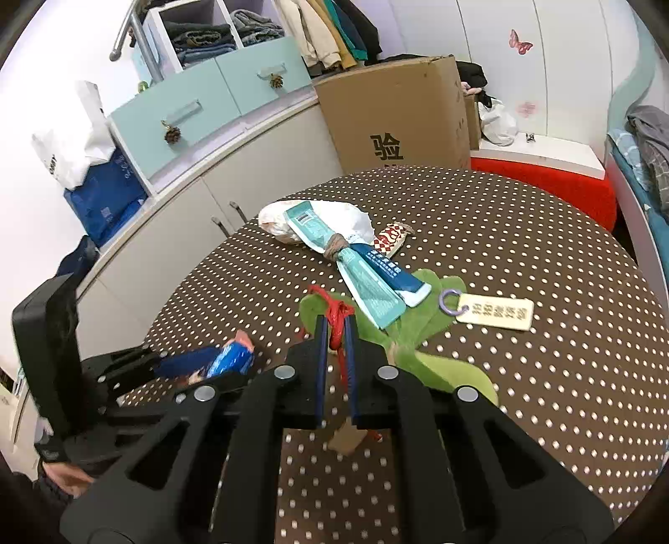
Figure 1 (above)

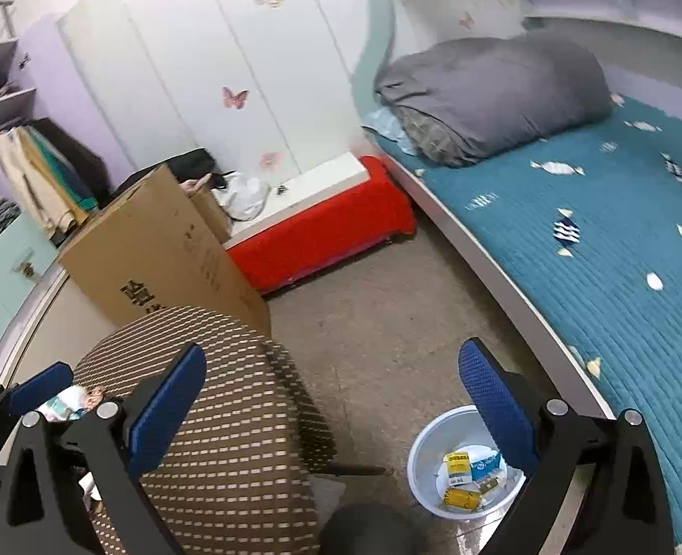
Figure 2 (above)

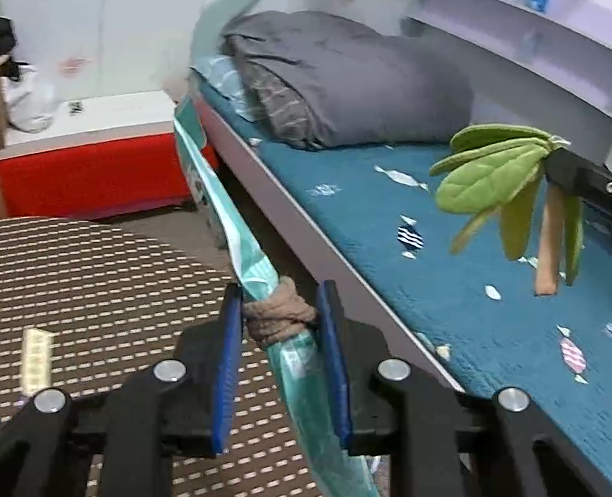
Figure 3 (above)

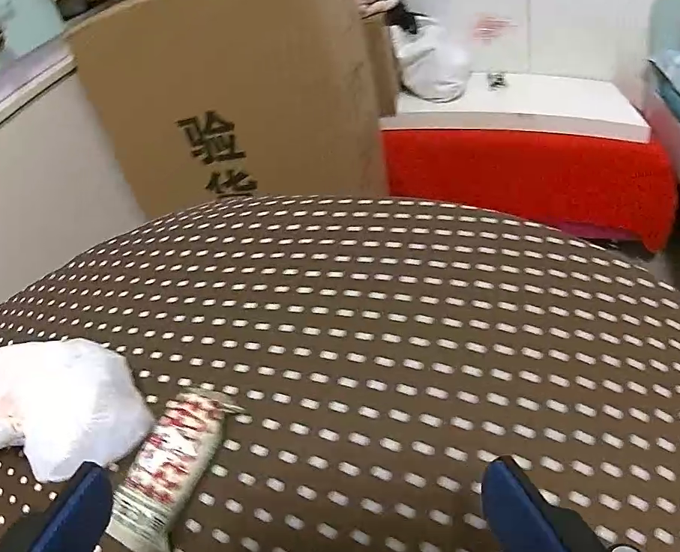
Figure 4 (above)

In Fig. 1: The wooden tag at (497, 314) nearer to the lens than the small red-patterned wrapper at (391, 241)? yes
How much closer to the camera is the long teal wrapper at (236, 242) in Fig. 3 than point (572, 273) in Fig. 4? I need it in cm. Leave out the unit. 7.7
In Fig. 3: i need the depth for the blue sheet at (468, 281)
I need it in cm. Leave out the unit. 86.6
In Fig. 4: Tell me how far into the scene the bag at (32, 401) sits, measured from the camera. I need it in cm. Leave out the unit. 14.6
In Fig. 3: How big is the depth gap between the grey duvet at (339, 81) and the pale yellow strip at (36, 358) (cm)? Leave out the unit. 87.7
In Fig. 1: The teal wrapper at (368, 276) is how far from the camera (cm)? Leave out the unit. 19.5
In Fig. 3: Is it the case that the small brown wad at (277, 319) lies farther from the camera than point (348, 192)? no
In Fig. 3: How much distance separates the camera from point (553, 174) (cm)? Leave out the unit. 17.7
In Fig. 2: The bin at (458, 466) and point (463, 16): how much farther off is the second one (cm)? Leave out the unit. 41.1
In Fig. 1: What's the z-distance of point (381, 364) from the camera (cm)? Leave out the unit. 8.3
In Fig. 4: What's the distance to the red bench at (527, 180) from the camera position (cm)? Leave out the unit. 106.1
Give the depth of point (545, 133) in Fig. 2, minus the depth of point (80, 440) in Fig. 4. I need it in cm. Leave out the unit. 67.9
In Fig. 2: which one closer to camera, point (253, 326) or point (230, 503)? point (230, 503)
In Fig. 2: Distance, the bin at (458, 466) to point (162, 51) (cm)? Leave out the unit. 189.1
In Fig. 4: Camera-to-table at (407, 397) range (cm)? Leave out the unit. 16.8
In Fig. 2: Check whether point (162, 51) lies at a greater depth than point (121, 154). no
